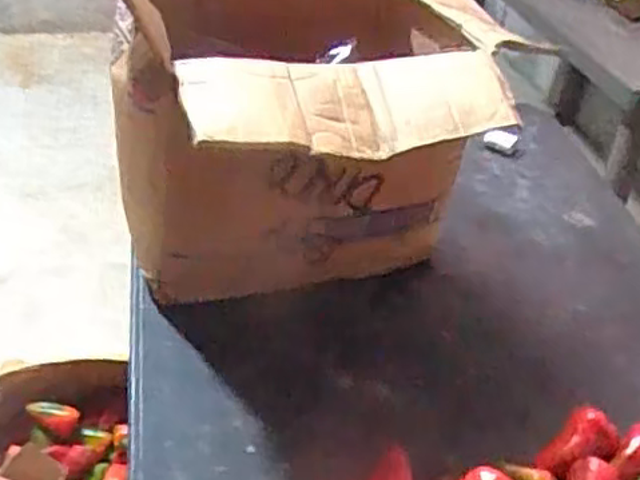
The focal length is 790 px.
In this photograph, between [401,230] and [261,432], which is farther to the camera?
[401,230]

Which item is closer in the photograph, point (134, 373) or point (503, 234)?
point (134, 373)

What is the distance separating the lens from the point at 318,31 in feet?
3.51

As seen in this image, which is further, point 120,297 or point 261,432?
point 120,297

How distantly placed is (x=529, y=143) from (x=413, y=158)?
0.51m

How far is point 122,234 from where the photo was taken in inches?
84.76

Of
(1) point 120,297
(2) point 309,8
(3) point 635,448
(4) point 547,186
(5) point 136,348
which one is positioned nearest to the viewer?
(3) point 635,448

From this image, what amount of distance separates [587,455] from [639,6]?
1442 mm

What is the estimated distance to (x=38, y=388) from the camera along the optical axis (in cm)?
144.3

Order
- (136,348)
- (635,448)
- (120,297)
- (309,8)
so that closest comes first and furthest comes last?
1. (635,448)
2. (136,348)
3. (309,8)
4. (120,297)

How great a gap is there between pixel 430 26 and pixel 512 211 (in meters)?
0.33

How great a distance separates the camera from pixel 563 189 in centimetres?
125.5

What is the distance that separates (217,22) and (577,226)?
1.962 feet

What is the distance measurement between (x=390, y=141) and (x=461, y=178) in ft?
1.37

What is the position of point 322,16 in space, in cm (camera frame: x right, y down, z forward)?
(0.4, -30.3, 105.7)

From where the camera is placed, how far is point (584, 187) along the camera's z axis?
124.5 centimetres

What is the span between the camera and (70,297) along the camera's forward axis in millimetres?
1968

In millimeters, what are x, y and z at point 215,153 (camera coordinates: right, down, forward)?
(-111, -92, 832)

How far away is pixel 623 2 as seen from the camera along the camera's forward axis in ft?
6.28

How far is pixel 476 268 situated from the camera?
1049 millimetres

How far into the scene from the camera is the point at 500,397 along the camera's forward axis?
3.031 feet

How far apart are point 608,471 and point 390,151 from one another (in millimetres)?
384

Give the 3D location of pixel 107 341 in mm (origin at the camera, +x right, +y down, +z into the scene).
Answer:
(-492, 234, 1831)
